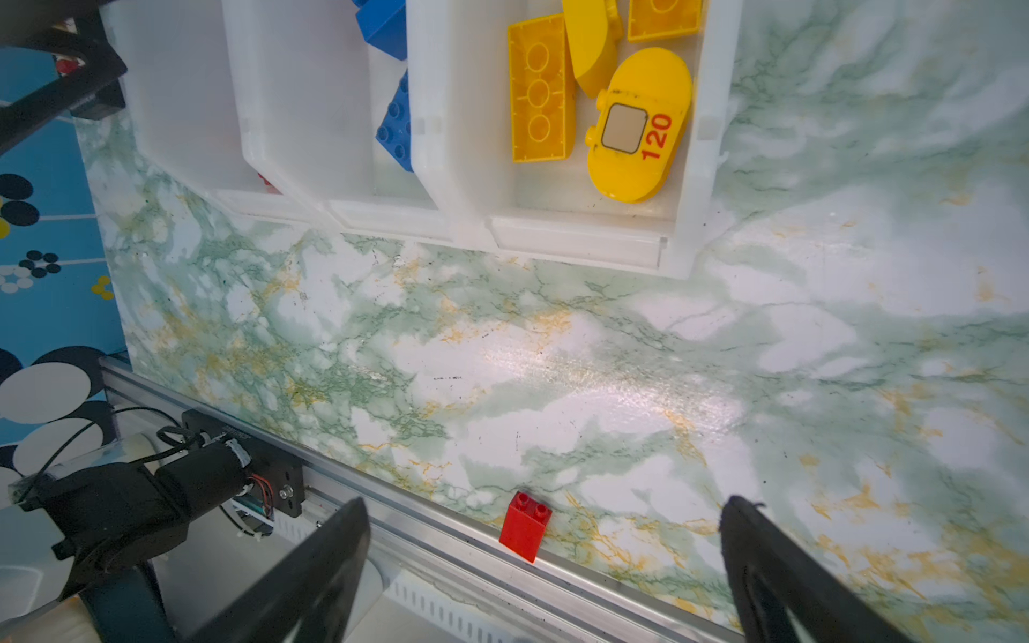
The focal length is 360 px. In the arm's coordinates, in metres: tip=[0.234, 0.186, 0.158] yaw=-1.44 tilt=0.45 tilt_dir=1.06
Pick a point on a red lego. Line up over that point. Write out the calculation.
Red lego: at (527, 518)
Spot straight below the gripper: (623, 350)
Error right in the picture: about -0.063 m
Error up in the picture: about -0.128 m
Picture right, in the arm's axes = (cos(yaw), sin(yaw)) = (cos(-1.44), sin(-1.44)) = (0.130, -0.991)
Picture up, in the arm's axes = (-sin(yaw), cos(yaw)) = (0.991, 0.130)
Move = error right * picture right + error up * picture up = -0.063 * (0.130, -0.991) + (-0.128) * (0.991, 0.130) = (-0.135, 0.046) m
Target = tip + move = (0.234, 0.186) + (-0.135, 0.046) = (0.099, 0.232) m
Distance to move = sqrt((-0.135)^2 + 0.046^2) = 0.143 m
Lined up to begin with (within 0.02 m)? 0.143 >= 0.02, so no
